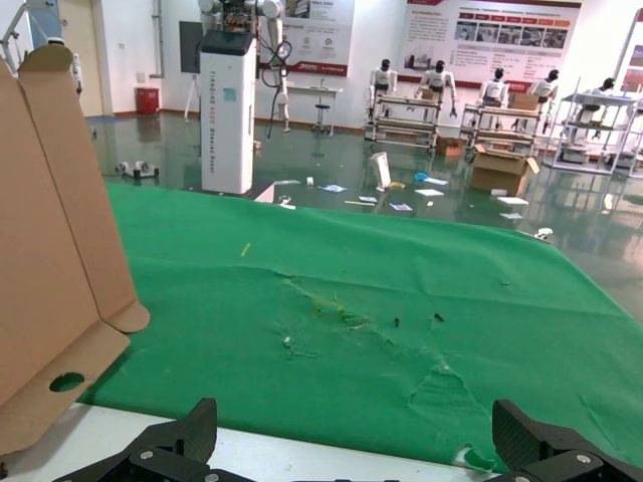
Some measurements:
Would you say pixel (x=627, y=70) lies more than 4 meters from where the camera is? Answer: yes
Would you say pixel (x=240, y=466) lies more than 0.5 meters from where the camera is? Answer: no
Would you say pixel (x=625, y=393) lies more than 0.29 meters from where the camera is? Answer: yes
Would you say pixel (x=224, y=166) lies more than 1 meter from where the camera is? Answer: yes
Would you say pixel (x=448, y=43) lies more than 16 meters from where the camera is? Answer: no
